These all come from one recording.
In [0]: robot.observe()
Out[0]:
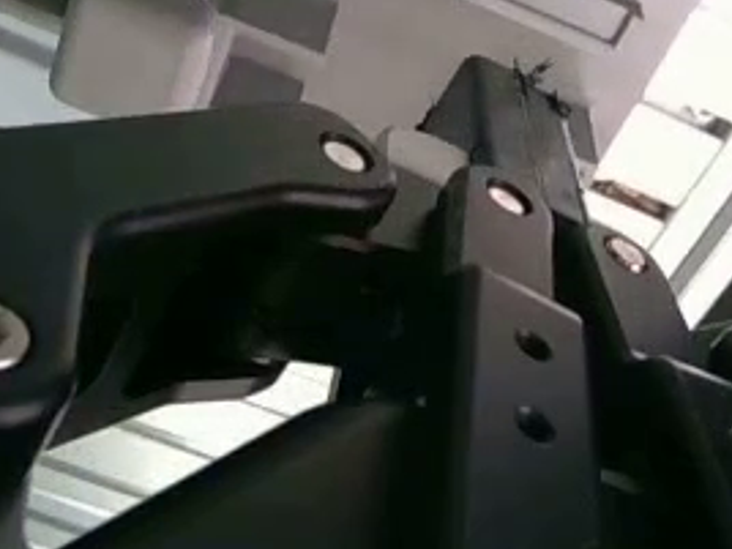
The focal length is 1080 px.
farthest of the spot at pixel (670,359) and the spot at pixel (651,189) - The spot at pixel (651,189).
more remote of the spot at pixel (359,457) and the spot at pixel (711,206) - The spot at pixel (711,206).
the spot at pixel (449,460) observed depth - 3 in.
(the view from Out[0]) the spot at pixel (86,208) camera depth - 3 in.
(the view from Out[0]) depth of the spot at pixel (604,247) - 5 in.
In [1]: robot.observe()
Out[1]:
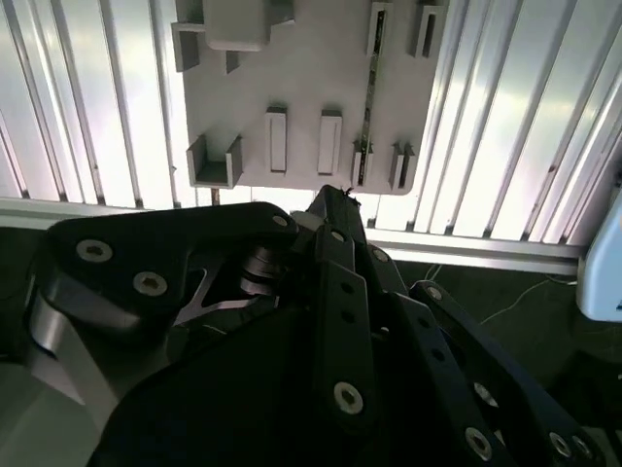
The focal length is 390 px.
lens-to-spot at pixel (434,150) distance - 14 in.
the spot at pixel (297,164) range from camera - 14 in.
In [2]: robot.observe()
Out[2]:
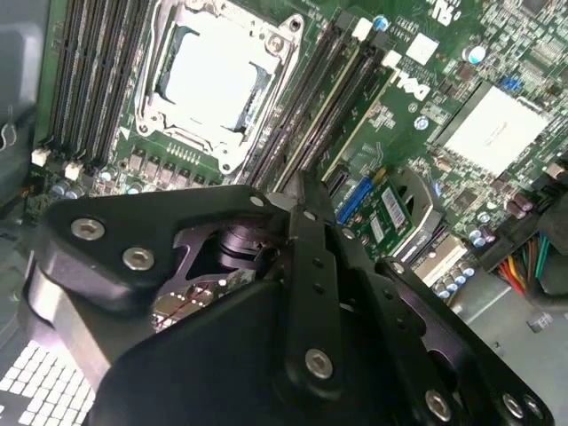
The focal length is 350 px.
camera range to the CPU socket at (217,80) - 8 in.
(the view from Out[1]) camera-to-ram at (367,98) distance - 13 in.
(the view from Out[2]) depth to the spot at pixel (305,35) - 7 in.
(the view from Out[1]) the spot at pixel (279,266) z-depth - 4 in.
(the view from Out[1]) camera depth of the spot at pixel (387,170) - 14 in.
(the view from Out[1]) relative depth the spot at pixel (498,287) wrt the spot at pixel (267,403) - 55 in.
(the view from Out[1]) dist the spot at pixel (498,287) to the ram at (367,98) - 54 in.
